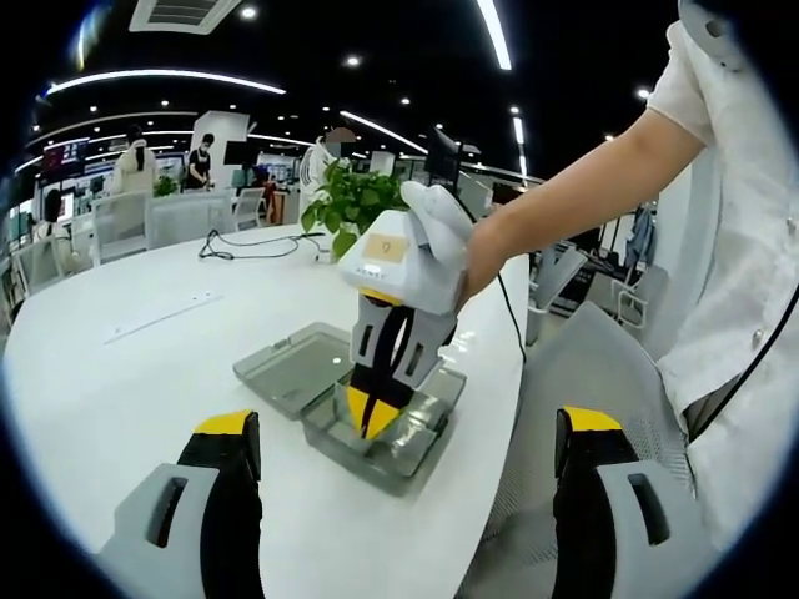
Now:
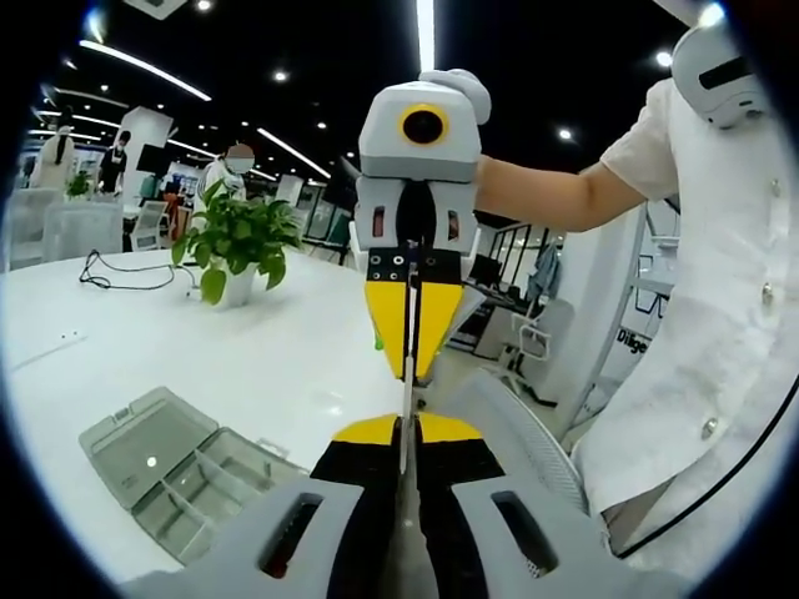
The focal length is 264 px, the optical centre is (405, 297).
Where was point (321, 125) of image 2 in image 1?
[405, 101]
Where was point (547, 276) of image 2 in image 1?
[643, 241]
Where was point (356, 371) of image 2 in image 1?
[480, 313]
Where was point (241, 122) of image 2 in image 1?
[322, 108]
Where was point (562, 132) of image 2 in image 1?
[642, 90]
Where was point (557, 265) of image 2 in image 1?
[652, 230]
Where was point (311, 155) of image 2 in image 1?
[399, 130]
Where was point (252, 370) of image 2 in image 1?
hidden
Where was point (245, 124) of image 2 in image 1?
[326, 109]
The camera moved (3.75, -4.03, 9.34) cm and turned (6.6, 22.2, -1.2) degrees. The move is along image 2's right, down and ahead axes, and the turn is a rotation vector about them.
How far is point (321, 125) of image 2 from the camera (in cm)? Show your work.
Match in image 1: (405, 101)
Lens distortion: too large to triangulate
Depth ≈ 377.7 cm
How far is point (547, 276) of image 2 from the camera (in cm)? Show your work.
Match in image 1: (643, 241)
Lens distortion: too large to triangulate
Depth ≈ 255.8 cm
